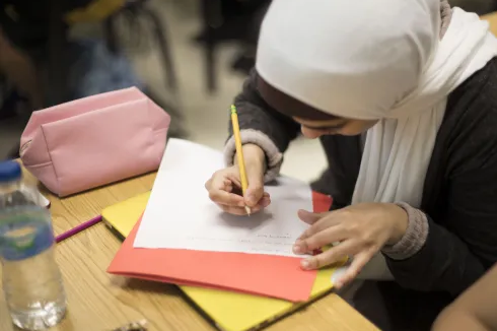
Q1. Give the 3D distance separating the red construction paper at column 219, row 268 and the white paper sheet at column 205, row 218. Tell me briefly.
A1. Straight line: 0.11 metres.

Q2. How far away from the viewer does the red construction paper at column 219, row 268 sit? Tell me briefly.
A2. Roughly 1.28 metres.

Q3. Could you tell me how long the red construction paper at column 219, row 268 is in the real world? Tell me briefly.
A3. Probably 0.25 metres.

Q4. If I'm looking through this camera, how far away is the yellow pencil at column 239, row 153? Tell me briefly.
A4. That's 1.42 metres.

